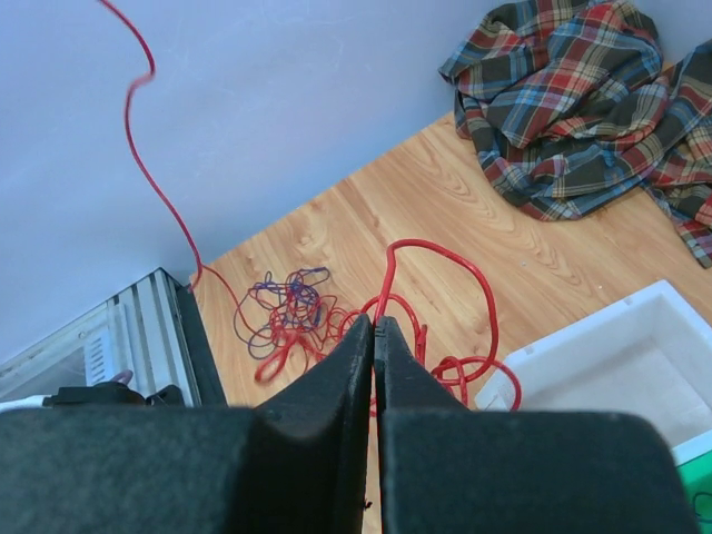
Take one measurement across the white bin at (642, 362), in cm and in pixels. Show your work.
Actual span ~ 12.0 cm
Opposite edges: (605, 308), (681, 463)
Apparent span = sqrt((681 - 605)**2 + (463 - 308)**2) = 173 px
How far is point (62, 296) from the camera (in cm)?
65.9
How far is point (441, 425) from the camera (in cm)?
3.3
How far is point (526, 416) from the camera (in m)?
0.034
